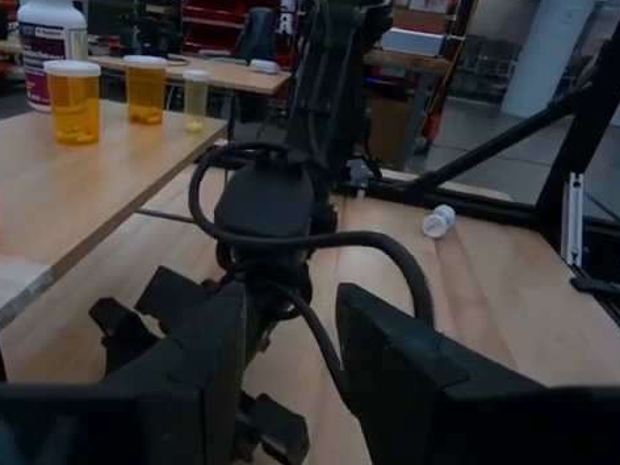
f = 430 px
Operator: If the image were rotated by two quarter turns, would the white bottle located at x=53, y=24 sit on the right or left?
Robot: right
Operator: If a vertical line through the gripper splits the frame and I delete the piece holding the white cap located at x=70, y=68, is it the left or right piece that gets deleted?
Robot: left
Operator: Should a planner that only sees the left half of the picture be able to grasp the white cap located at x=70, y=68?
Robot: yes
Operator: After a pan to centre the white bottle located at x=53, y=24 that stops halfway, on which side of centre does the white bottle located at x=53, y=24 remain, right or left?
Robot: left
